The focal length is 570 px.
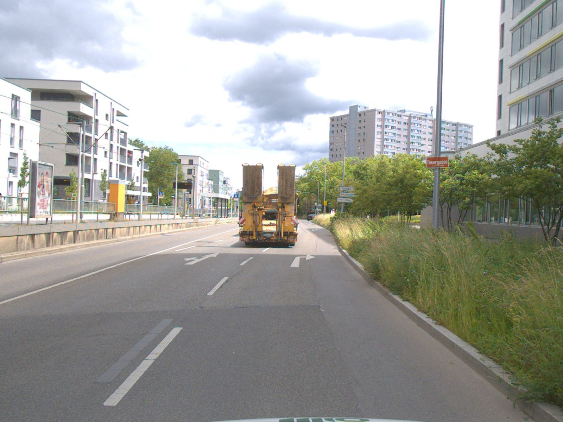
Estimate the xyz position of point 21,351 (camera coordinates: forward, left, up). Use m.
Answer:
(6.17, 2.78, -1.44)

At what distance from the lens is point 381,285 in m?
11.5

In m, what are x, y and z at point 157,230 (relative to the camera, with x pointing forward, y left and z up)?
(36.48, 7.89, -1.19)

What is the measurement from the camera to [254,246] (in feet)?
84.5

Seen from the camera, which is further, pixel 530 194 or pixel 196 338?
pixel 530 194

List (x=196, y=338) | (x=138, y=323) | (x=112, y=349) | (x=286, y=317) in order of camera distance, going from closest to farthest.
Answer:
(x=112, y=349) < (x=196, y=338) < (x=138, y=323) < (x=286, y=317)

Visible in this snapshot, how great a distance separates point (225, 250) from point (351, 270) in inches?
338

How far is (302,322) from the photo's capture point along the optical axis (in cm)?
807

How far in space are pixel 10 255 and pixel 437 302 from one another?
14075mm

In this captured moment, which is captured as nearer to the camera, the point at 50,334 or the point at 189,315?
the point at 50,334

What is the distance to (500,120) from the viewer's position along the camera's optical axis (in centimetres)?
5409

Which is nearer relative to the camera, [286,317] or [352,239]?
[286,317]

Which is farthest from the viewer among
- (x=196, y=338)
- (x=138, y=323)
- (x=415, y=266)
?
(x=415, y=266)

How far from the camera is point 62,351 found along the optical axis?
6.20m

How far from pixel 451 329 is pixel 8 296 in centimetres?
764

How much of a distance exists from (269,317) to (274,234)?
16.1 metres

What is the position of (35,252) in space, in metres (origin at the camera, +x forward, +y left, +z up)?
(18.51, 7.93, -1.28)

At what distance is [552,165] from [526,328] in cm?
1110

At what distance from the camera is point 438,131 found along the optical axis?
12754 millimetres

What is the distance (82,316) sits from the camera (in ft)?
27.4

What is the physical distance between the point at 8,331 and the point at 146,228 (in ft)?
88.2

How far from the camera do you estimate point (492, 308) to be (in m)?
6.84

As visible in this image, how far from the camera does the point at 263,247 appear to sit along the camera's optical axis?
83.6 feet
